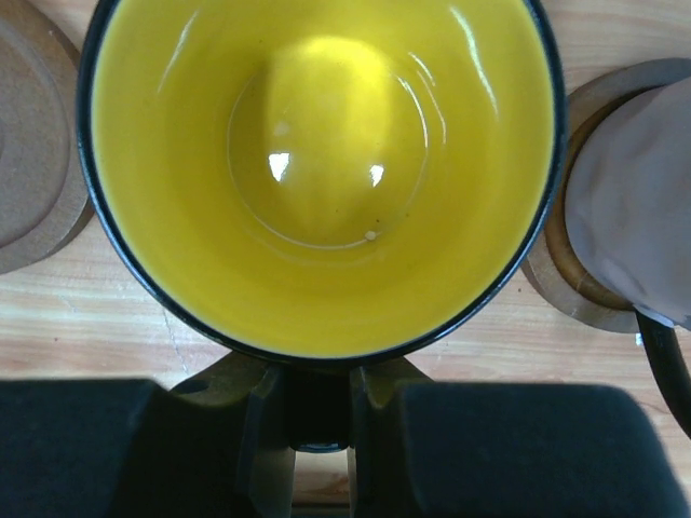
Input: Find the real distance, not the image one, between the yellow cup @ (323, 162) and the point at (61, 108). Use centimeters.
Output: 9.9 cm
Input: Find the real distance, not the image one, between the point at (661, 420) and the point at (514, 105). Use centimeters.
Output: 19.5 cm
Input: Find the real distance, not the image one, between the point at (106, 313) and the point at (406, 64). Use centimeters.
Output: 15.2 cm
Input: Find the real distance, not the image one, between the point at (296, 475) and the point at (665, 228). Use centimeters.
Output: 17.5 cm
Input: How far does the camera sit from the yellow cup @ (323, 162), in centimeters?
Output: 13.7 cm
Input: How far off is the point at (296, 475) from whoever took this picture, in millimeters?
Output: 195 mm
